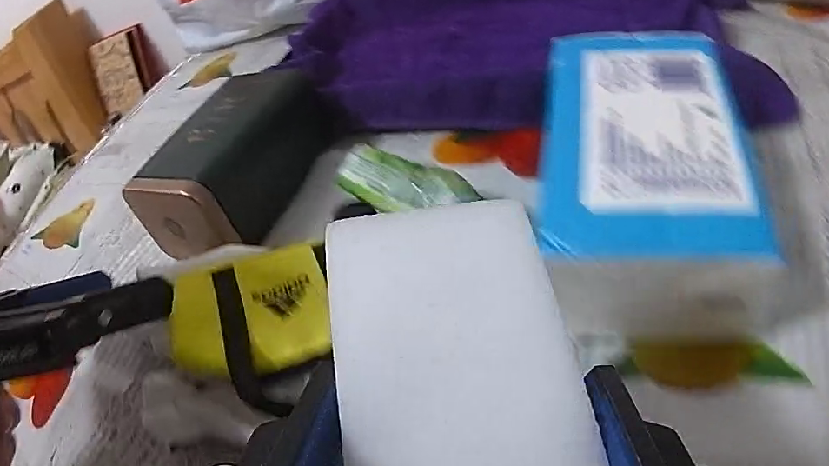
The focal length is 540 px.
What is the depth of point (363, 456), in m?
0.099
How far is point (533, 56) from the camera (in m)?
0.380
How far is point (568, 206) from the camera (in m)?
0.192
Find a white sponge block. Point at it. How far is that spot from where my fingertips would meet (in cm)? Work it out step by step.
Where the fingertips would meet: at (470, 386), depth ≈ 12.9 cm
White sponge block: at (467, 422), depth ≈ 10.1 cm
Ahead = object depth - fingertip depth = 10.1 - 12.9 = -2.8 cm
Right of the fingertips ≈ -0.1 cm
Down from the fingertips ≈ -0.1 cm
Straight-line distance = sqrt(ahead^2 + right^2 + down^2) = sqrt((-2.8)^2 + (-0.1)^2 + (-0.1)^2) = 2.8 cm
